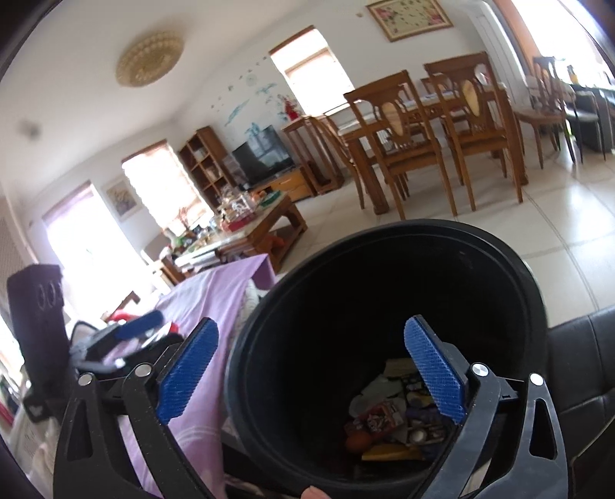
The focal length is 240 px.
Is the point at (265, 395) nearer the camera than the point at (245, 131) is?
Yes.
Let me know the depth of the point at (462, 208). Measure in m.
1.48 m.
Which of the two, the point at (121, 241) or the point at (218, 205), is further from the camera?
The point at (218, 205).
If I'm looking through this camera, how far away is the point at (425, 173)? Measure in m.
2.24 m.
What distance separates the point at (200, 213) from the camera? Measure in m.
4.30 m.
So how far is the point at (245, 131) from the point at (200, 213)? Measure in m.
1.79 m.
